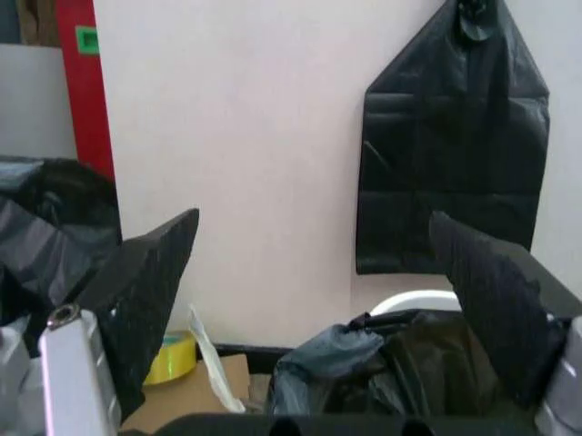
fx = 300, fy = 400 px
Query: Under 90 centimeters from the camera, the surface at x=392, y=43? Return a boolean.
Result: true
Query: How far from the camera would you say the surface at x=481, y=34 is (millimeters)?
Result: 445 millimeters
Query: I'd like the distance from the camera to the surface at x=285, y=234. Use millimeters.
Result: 562 millimeters
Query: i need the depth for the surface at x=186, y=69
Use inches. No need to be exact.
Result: 19 inches
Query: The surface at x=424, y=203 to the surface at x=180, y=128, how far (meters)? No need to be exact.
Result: 0.44 meters
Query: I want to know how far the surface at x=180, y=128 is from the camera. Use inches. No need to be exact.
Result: 20 inches
